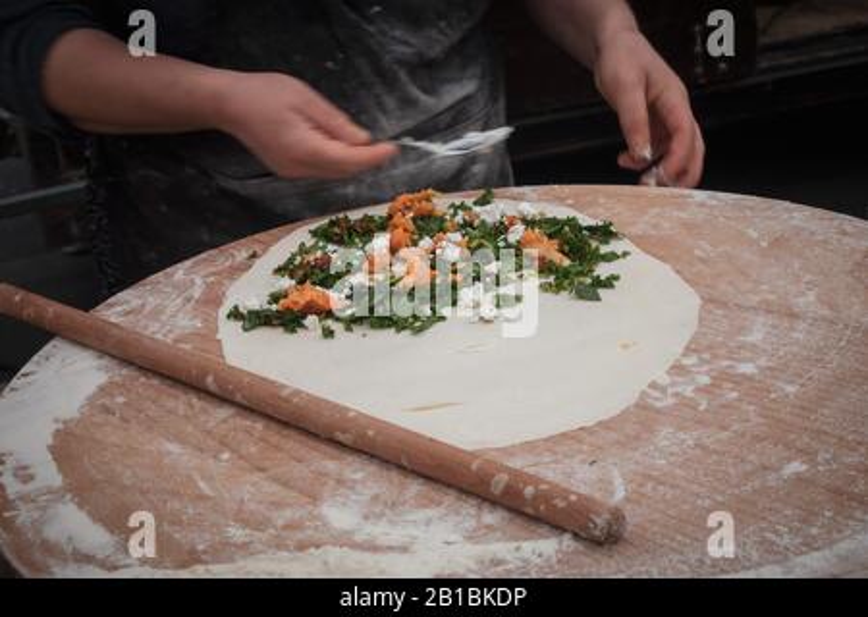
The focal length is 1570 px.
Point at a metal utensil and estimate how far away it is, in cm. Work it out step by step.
Position in the image: (460, 143)
Endpoints: (402, 145), (512, 134)
Apparent size = √((512 − 402)² + (145 − 134)²) = 111 px
Real size ≈ 12.4 cm
Depth = focal length × real size ÷ apparent size = 1570 × 12.4 ÷ 111 = 175.4 cm
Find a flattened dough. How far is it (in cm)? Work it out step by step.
Position in the image: (481, 359)
Endpoints: (230, 363), (689, 340)
Apparent size = √((689 − 230)² + (363 − 340)²) = 460 px
Real size ≈ 41.4 cm
Depth = focal length × real size ÷ apparent size = 1570 × 41.4 ÷ 460 = 141.3 cm
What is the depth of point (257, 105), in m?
1.50
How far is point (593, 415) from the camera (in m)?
1.33
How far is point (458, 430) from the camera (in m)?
1.33
